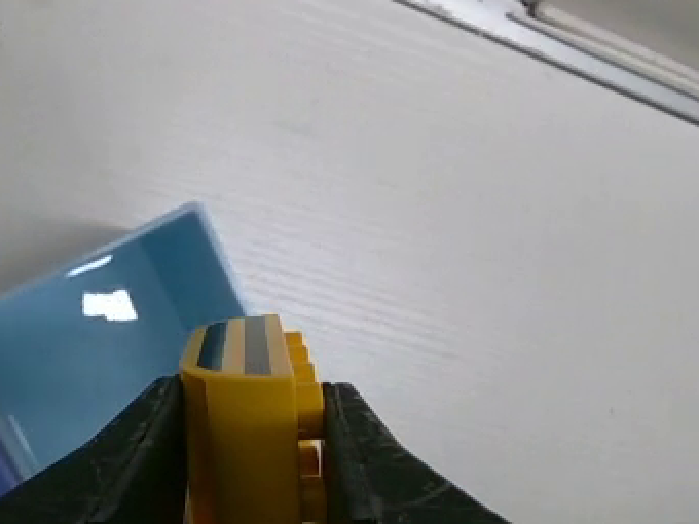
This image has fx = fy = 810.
point (430, 354) z-depth: 0.332 m
viewer distance to point (449, 512): 0.084 m
point (430, 354)–point (630, 479) distance: 0.123 m
spatial distance point (449, 512) to point (640, 471): 0.328 m
